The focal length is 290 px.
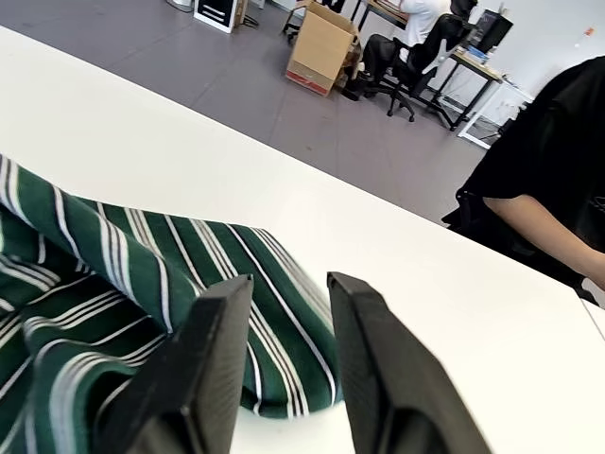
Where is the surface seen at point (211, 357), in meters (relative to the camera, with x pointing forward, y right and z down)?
(0.062, -0.019, 0.024)

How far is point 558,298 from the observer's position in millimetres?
426

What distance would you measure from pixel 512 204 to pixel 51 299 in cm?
77.7

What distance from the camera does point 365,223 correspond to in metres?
0.34

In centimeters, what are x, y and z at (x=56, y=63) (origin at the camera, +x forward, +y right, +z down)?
(29.8, -25.8, -19.4)

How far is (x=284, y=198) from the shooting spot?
31.1cm

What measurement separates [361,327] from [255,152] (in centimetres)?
30.9

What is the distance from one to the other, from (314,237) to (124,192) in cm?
17.0

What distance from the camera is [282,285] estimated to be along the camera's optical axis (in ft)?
0.74

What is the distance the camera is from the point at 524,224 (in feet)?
2.03

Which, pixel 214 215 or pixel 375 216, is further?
pixel 375 216

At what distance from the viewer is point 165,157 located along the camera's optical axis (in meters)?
0.28

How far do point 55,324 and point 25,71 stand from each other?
28.5cm

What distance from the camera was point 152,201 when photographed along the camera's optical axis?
236 millimetres

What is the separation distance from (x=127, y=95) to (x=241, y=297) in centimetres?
33.7

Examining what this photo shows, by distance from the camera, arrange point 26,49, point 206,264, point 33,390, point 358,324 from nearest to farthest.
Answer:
point 358,324 → point 33,390 → point 206,264 → point 26,49

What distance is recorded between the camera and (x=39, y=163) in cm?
22.2

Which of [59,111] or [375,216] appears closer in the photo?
[59,111]

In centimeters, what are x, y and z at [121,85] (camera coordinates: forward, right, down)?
(32.0, -19.9, -18.0)

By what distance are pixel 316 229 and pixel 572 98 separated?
640 millimetres

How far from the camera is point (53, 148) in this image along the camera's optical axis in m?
0.24

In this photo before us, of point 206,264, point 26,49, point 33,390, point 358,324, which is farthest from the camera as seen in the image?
point 26,49

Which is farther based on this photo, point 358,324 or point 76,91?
point 76,91
